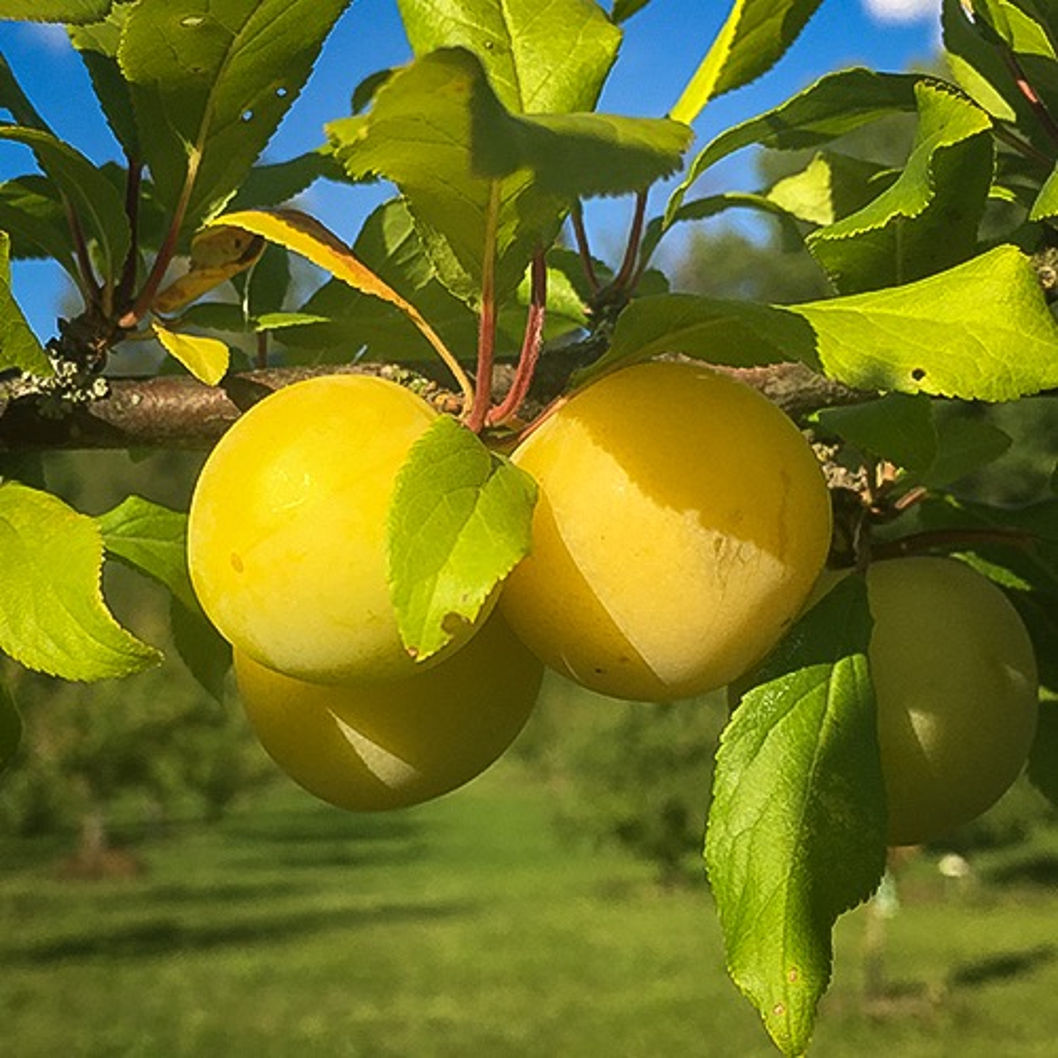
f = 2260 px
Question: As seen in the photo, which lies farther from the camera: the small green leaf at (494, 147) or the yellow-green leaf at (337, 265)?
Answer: My answer is the yellow-green leaf.

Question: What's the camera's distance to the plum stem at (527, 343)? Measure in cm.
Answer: Estimated at 30 cm.

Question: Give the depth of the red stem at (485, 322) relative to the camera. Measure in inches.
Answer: It's roughly 12 in from the lens.

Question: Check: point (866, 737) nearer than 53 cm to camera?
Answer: Yep.

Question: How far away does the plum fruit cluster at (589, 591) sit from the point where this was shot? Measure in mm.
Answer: 282 mm from the camera.

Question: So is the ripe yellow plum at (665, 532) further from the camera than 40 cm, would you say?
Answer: Nope.

